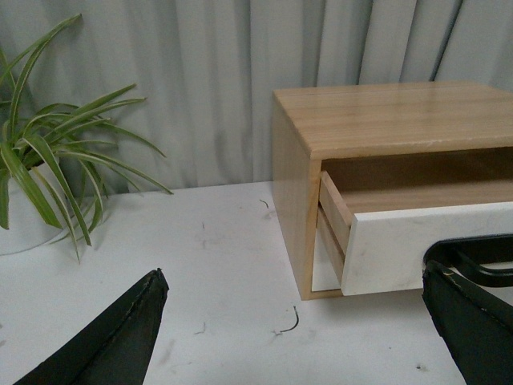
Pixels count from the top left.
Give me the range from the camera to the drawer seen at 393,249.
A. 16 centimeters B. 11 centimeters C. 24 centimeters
C. 24 centimeters
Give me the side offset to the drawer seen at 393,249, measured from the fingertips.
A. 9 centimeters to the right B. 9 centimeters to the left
A. 9 centimeters to the right
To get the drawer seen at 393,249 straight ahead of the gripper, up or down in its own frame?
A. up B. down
B. down
